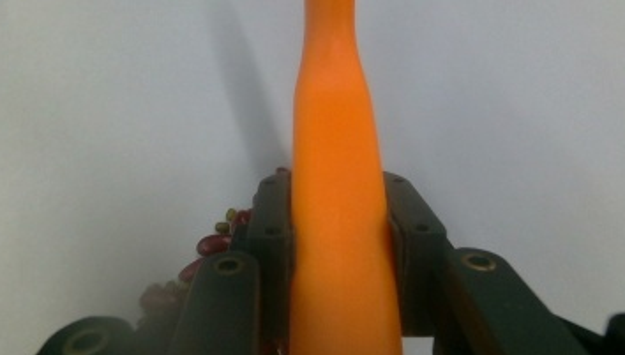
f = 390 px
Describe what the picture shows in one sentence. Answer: A dark gripper holds a smooth orange handle over a pale surface, with some dark red and greenish beans partly visible behind the gripper on the left.
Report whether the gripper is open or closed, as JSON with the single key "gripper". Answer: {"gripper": "closed"}
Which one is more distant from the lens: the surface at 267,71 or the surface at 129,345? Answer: the surface at 267,71
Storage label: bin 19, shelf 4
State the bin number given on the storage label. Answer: Bin 19
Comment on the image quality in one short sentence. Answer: The image is somewhat soft and grainy, with muted lighting.
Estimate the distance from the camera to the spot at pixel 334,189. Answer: 3.4 inches
